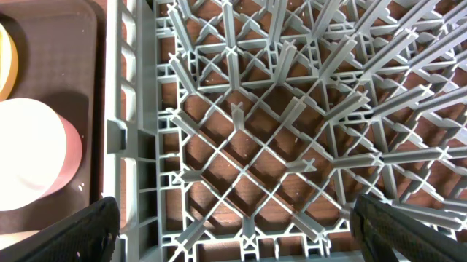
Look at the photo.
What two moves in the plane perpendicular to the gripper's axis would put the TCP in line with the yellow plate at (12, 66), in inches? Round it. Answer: left: 11 in, up: 1 in
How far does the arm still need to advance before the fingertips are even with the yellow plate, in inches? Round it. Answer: 9 in
